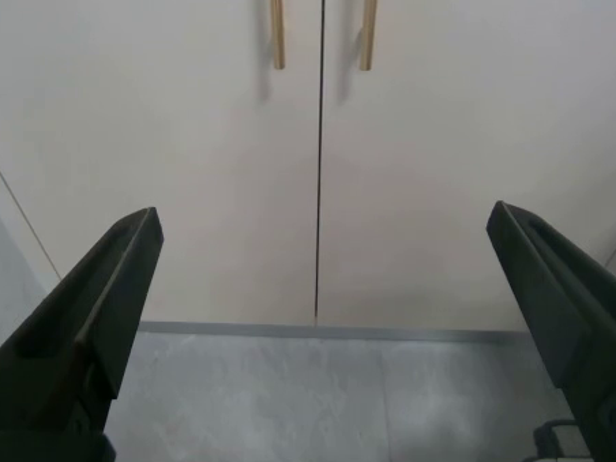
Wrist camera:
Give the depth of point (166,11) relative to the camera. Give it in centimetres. 41.4 centimetres.
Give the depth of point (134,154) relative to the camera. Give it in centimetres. 53.1 centimetres.
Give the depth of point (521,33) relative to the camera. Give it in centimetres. 42.3 centimetres.
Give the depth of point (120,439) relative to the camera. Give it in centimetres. 75.7 centimetres.
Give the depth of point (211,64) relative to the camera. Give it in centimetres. 45.0 centimetres.
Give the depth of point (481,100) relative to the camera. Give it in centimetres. 47.1 centimetres.
